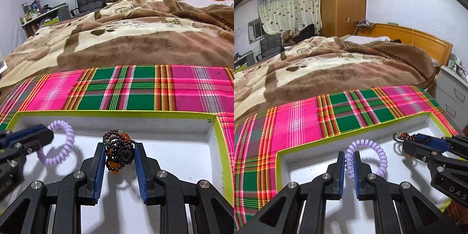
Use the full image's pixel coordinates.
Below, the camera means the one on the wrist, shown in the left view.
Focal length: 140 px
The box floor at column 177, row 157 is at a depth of 5 inches.
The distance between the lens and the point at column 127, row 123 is 6 inches.
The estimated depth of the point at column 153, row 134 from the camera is 6 inches.
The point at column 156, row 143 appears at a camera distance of 6 inches.
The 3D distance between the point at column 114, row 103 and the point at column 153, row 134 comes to 3 inches.
